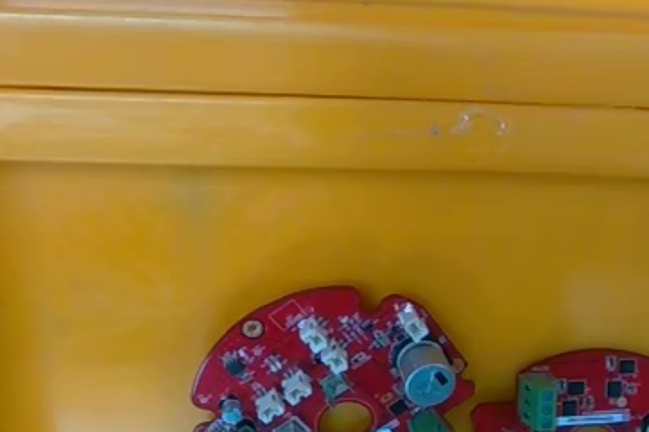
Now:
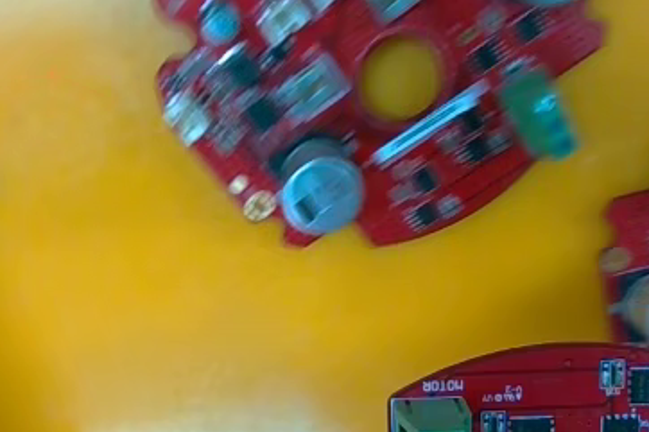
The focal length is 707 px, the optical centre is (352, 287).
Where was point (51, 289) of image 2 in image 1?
[82, 400]
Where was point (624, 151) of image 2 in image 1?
[492, 374]
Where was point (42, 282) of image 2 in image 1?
[76, 394]
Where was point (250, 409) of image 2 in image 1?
out of view
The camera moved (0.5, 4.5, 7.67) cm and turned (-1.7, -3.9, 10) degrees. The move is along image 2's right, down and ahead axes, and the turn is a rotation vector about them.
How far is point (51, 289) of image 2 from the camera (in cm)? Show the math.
Same point in image 1: (82, 400)
Lens distortion: small
Without the rotation = (82, 400) rotated by (1.7, 3.9, -10) degrees = (158, 416)
Shift in y = 416 − 289 = 127 px
Pixels from centre = 416 − 287 = 129 px
Depth = (focal length × move down − pixels from centre × move ahead) / shift = (707 × 4.5 − 129 × 7.67) / 127 = (3181.5 − 989.43) / 127 = 2192.07 / 127 = 17.3 cm
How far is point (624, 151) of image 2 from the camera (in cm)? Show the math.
Same point in image 1: (492, 374)
Lens distortion: small
Without the rotation = (492, 374) rotated by (1.7, 3.9, -10) degrees = (554, 324)
Shift in y = 324 − 151 = 173 px
Pixels from centre = 324 − 287 = 37 px
Depth = (focal length × move down − pixels from centre × move ahead) / shift = (707 × 4.5 − 37 × 7.67) / 173 = (3181.5 − 283.79) / 173 = 2897.71 / 173 = 16.7 cm
